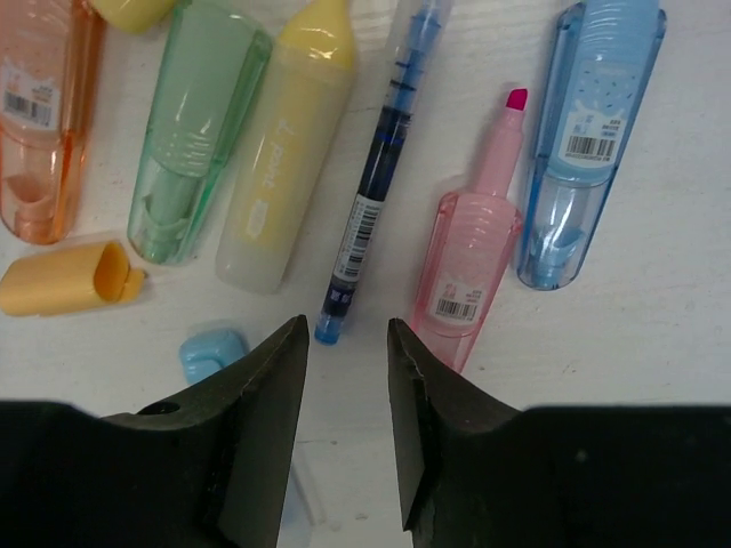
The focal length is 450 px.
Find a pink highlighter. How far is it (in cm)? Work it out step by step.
Location: (478, 225)
Endpoints: (439, 211), (516, 239)
Span in the image = √((516 − 439)² + (239 − 211)²) = 82 px
Real span ≈ 2.7 cm
Distance from the camera = focal length × real span ÷ span in the image = 450 × 2.7 ÷ 82 = 14.8 cm
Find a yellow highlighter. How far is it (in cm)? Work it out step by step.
Location: (311, 73)
Endpoints: (248, 128), (325, 154)
Span in the image = √((325 − 248)² + (154 − 128)²) = 81 px
Real span ≈ 2.4 cm
Distance from the camera = focal length × real span ÷ span in the image = 450 × 2.4 ÷ 81 = 13.3 cm
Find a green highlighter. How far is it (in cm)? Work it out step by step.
Location: (219, 48)
Endpoints: (149, 122), (234, 142)
Span in the image = √((234 − 149)² + (142 − 122)²) = 87 px
Real span ≈ 2.6 cm
Distance from the camera = focal length × real span ÷ span in the image = 450 × 2.6 ÷ 87 = 13.4 cm
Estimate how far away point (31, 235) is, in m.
0.154
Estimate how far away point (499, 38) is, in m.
0.129
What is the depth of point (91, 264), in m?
0.150
